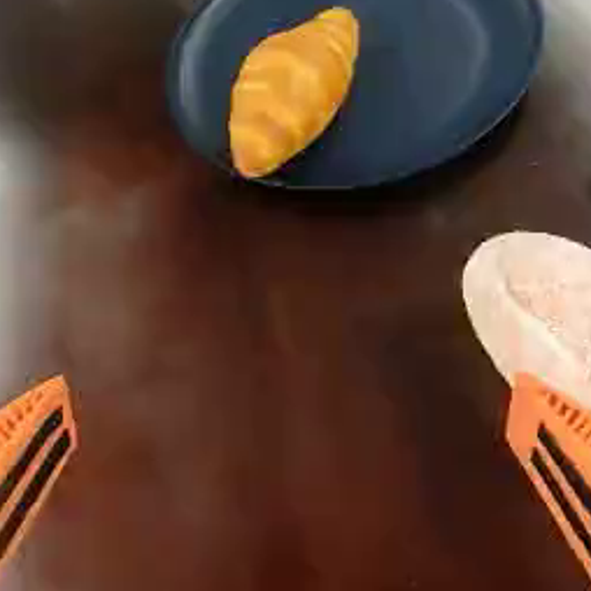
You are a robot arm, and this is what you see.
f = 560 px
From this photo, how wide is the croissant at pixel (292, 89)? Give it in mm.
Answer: 65
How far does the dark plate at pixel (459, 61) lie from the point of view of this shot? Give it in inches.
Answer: 14.6
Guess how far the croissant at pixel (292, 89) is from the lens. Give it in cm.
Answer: 32.8
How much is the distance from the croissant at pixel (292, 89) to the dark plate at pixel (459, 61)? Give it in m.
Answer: 0.125
